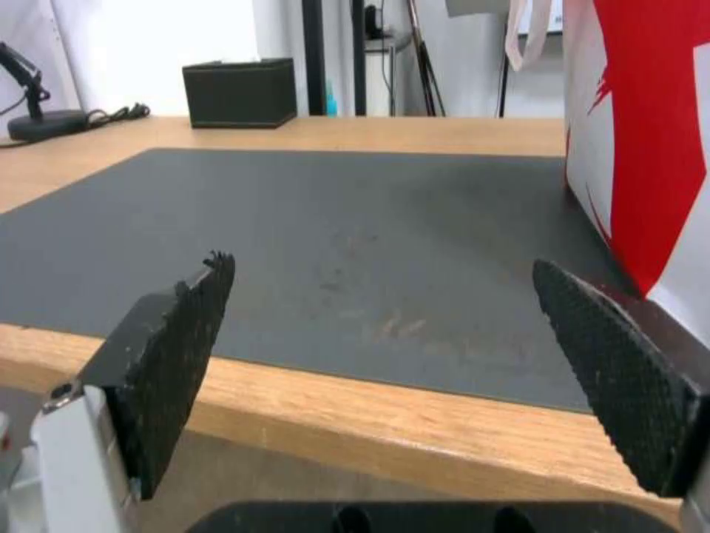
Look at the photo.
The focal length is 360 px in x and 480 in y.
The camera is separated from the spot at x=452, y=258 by 12.6 inches.
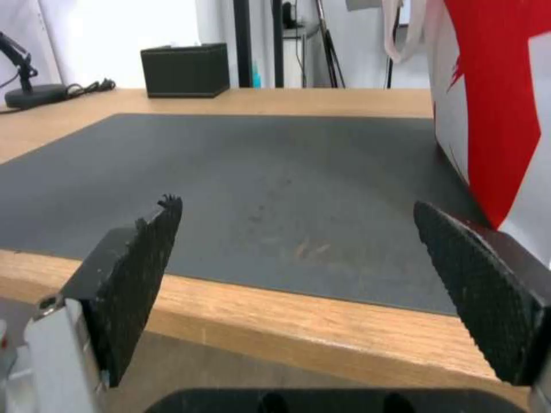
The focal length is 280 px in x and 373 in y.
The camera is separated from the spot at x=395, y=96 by 26.1 inches.
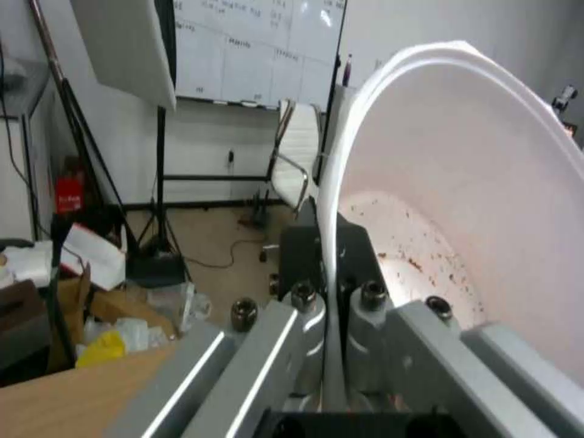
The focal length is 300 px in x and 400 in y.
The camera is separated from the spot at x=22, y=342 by 26.5 inches.
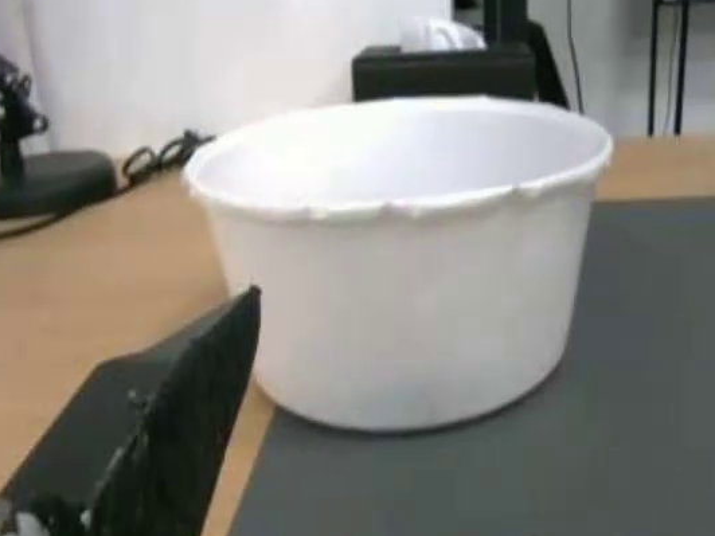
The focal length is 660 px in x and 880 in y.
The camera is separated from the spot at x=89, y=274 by 22.0 inches.
